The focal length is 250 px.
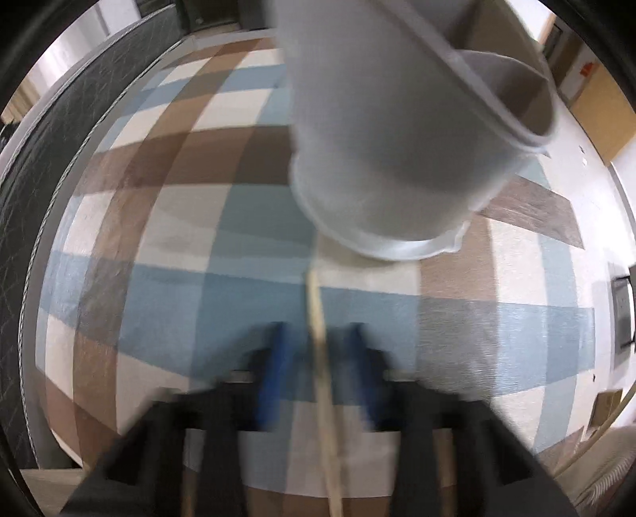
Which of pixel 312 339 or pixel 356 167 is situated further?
pixel 312 339

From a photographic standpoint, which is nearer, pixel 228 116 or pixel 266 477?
pixel 266 477

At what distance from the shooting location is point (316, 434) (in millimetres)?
108

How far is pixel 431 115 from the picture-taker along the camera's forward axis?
0.04 meters

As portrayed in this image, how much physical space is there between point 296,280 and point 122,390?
142 millimetres

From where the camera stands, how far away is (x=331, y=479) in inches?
3.91

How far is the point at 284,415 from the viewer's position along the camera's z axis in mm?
112

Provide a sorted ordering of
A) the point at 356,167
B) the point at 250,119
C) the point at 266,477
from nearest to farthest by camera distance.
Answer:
the point at 356,167, the point at 266,477, the point at 250,119

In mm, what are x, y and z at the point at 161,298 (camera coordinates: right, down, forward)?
(-97, 17, 129)

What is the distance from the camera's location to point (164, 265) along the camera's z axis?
136 mm

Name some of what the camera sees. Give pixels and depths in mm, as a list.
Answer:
- holder (398,139): 50 mm
- chopstick (316,302): 130 mm
- cloth (179,247): 139 mm

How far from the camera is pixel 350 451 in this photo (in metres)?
0.10

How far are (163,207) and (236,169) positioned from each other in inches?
2.40

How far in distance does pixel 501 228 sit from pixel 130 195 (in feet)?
0.97

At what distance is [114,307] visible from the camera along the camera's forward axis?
0.13 metres

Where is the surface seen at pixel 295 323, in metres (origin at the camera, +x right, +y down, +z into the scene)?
(-0.011, 0.027, 0.126)

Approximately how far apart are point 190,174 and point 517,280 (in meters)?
0.25

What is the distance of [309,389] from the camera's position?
0.12m
